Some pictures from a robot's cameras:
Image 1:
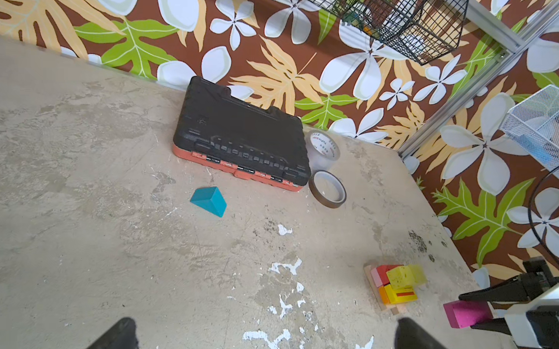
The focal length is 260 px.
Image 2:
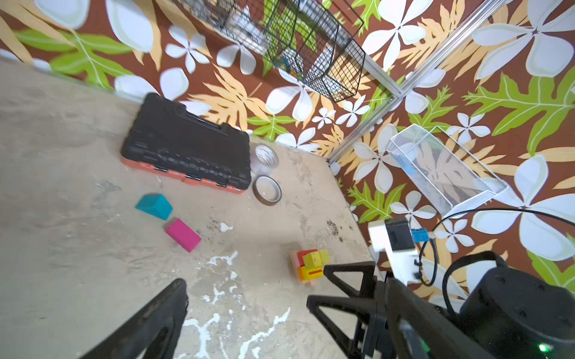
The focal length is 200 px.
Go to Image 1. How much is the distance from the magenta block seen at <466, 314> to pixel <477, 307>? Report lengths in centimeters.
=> about 1.9 centimeters
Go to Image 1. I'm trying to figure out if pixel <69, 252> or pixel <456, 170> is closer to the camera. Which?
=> pixel <69, 252>
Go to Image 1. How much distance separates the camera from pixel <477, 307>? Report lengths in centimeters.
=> about 36.5 centimeters
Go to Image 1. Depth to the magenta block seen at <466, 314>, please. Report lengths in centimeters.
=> about 36.1 centimeters
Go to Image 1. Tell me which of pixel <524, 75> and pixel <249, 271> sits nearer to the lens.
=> pixel <249, 271>
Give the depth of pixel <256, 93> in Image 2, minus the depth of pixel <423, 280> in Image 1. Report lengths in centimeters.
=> 17.5 centimeters
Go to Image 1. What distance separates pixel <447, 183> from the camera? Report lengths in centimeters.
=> about 85.5 centimeters
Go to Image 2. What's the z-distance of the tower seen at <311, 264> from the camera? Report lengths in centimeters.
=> about 46.2 centimeters
